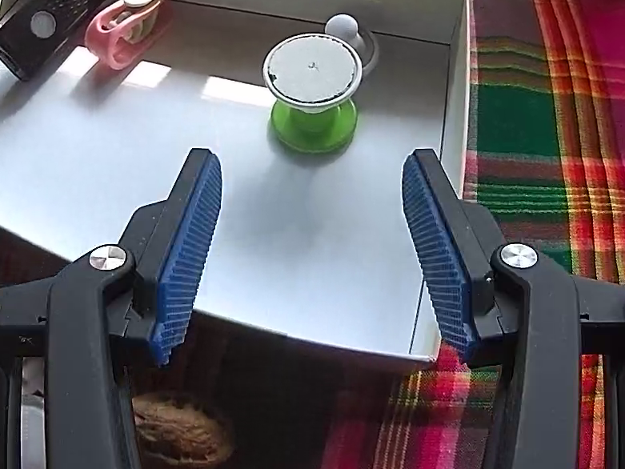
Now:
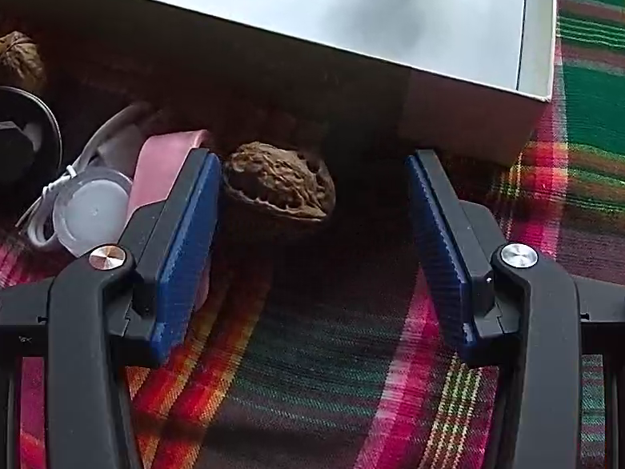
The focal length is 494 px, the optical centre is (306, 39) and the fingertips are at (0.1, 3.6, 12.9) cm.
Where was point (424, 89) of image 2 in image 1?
[314, 349]
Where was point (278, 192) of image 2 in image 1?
[172, 446]
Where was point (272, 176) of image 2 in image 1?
[165, 433]
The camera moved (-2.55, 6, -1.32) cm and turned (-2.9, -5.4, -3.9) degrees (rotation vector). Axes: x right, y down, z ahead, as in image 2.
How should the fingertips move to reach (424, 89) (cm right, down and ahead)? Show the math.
Match in image 1: (314, 349)
Lens distortion: too large to triangulate
Depth by eye ≈ 12.7 cm
Right of the camera = (x - centre x) × depth / focal length = (424 - 306) × 12.7 / 494 = 3.0 cm
Down from the camera = (y - centre y) × depth / focal length = (89 - 39) × 12.7 / 494 = 1.3 cm
From the fingertips = (right, down, depth) - fingertips = (3.0, 1.3, 12.7) - (0.1, 3.6, 12.9) = (2.9, -2.3, -0.2) cm
Between the fingers? no
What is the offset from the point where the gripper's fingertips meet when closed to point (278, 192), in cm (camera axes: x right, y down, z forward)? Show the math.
Match in image 1: (172, 446)
Lens distortion: too large to triangulate
Depth by eye ≈ 11.2 cm
Right of the camera = (x - centre x) × depth / focal length = (278 - 306) × 11.2 / 494 = -0.6 cm
Down from the camera = (y - centre y) × depth / focal length = (192 - 39) × 11.2 / 494 = 3.5 cm
From the fingertips = (right, down, depth) - fingertips = (-0.6, 3.5, 11.2) - (0.1, 3.6, 12.9) = (-0.7, -0.1, -1.7) cm
Between the fingers? yes
